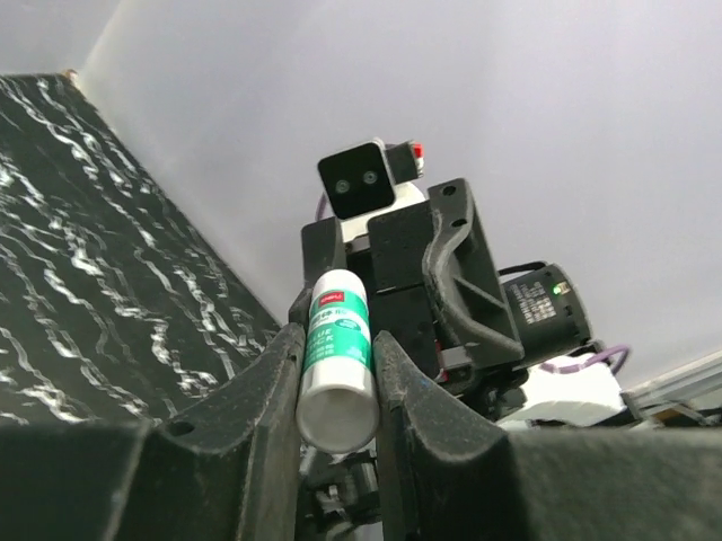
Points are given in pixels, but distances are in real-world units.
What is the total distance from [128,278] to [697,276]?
0.83 m

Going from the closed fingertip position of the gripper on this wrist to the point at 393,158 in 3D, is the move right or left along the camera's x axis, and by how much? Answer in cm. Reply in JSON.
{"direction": "right", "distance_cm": 2.6}

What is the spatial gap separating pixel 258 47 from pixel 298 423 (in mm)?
747

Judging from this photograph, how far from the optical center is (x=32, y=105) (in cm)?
68.5

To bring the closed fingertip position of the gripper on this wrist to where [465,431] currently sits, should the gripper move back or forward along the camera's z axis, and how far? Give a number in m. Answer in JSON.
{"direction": "back", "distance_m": 0.075}

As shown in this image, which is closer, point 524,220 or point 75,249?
point 75,249

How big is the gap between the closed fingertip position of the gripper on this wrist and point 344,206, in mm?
168

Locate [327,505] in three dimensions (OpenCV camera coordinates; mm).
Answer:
(-46, 324, 664)

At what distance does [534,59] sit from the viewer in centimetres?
65.8

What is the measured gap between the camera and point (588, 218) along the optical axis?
2.392 ft

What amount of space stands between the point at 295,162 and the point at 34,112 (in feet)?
1.26

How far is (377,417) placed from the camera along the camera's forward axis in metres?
0.12

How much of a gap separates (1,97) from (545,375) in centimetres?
77.0

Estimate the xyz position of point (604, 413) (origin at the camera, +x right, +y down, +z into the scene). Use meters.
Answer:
(0.240, 0.141, 0.485)

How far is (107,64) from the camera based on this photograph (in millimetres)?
809

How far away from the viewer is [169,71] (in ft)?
2.59

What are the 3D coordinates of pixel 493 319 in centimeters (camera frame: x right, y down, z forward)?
(6.0, 2.2, 22.2)

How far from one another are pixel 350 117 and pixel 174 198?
336mm

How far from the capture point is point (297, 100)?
0.76 m

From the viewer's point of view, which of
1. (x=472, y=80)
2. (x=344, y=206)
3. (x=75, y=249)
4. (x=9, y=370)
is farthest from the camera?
(x=472, y=80)

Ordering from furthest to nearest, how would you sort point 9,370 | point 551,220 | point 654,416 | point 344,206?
1. point 654,416
2. point 551,220
3. point 9,370
4. point 344,206

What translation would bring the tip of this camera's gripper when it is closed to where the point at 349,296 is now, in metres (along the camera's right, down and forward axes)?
(0.003, -0.011, 0.005)

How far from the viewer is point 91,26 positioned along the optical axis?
2.469 ft

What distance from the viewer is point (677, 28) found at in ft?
2.00

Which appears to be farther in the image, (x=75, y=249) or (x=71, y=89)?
(x=71, y=89)

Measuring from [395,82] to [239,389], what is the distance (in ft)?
2.28
